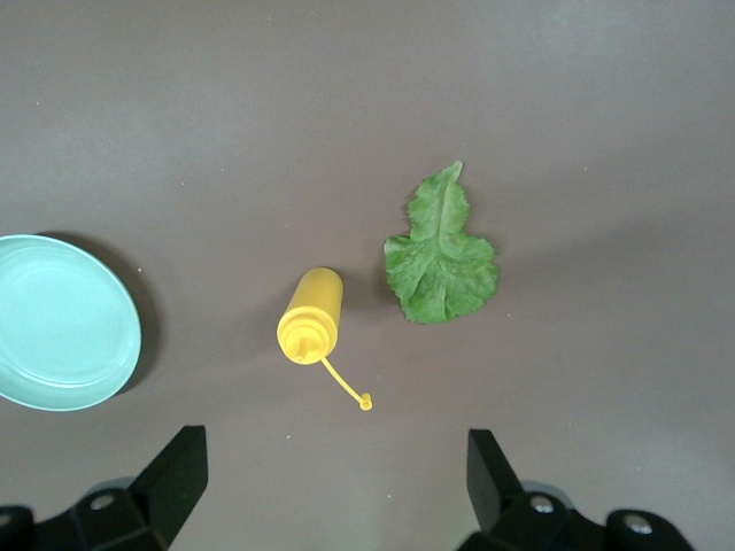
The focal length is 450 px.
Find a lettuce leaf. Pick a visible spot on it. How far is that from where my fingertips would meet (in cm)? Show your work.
Where the fingertips would meet: pixel (341, 439), depth ≈ 16.4 cm
Lettuce leaf: pixel (442, 254), depth ≈ 46.5 cm
Ahead = object depth - fingertip depth = 46.5 - 16.4 = 30.1 cm
Right of the fingertips ≈ 8.6 cm
Down from the fingertips ≈ -8.4 cm
Total distance = √(ahead² + right² + down²) = √(30.1² + 8.6² + (-8.4)²) = 32.4 cm
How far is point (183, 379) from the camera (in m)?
0.51
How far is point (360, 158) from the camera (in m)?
0.45
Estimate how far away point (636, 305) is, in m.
0.50
